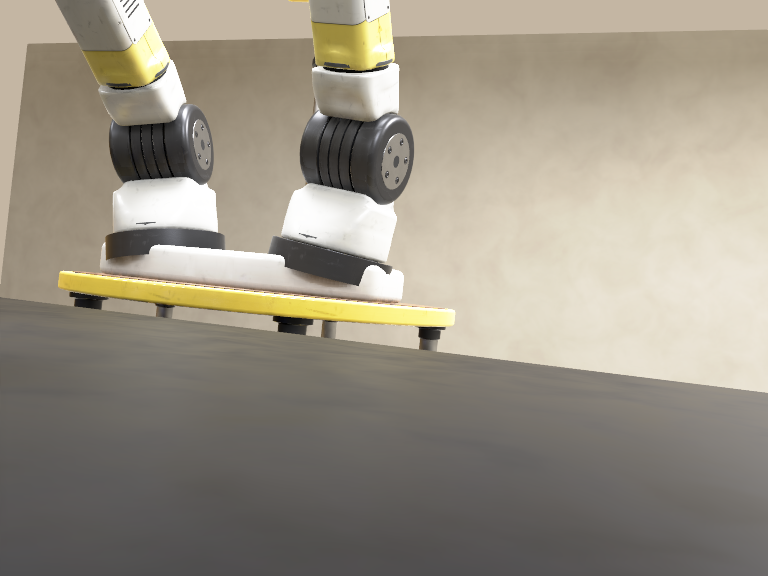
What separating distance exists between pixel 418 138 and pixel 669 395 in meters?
5.587

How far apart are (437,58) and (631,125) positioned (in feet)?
5.734

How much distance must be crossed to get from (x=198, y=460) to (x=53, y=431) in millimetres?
44

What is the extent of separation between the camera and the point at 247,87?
20.863ft

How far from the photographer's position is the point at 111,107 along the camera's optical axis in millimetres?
903

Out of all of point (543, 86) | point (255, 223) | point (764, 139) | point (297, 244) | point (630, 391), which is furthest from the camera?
point (255, 223)

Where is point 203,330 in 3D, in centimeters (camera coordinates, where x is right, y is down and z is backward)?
(-15.6, 3.7, -57.3)

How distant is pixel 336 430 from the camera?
21.2 cm

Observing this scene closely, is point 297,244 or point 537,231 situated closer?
point 297,244

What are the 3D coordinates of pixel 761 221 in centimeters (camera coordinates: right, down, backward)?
(286.0, -50.4, -502.3)

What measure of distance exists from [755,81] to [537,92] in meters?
1.632

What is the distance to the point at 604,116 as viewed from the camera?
212.20 inches

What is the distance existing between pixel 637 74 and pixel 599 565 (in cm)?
585.5

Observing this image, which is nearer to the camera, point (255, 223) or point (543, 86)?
point (543, 86)

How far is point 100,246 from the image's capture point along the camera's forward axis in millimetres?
6771

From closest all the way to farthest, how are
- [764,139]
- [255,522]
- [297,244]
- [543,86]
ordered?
[255,522], [297,244], [764,139], [543,86]

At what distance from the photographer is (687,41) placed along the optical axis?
5233 mm

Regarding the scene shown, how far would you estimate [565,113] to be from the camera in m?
5.481

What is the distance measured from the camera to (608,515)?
14.9 centimetres

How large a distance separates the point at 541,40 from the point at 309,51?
2114 mm

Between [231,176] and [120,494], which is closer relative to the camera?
[120,494]

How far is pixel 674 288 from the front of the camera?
517.9 cm

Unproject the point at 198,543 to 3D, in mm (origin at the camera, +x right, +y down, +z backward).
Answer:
(-31, 42, -110)
